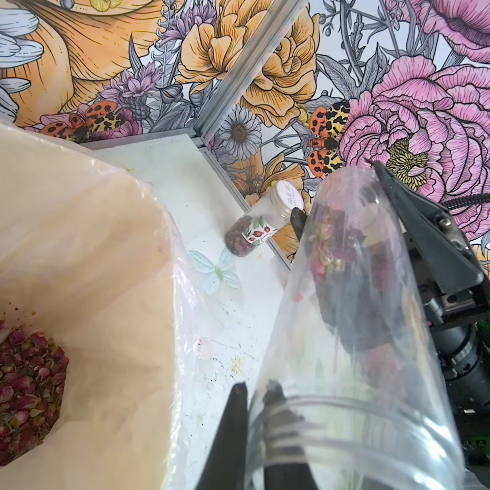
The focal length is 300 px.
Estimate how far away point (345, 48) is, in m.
0.58
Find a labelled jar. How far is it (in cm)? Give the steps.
Pixel: (267, 217)
Edges: (229, 249), (297, 189)
Size in pixels = √((297 − 229)² + (249 − 189)²) = 91 px
Real size ≈ 17.6 cm
Depth = focal length × real size ÷ size in pixels = 300 × 17.6 ÷ 91 = 58.0 cm
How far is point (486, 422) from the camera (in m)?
0.22
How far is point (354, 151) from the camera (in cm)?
62.4
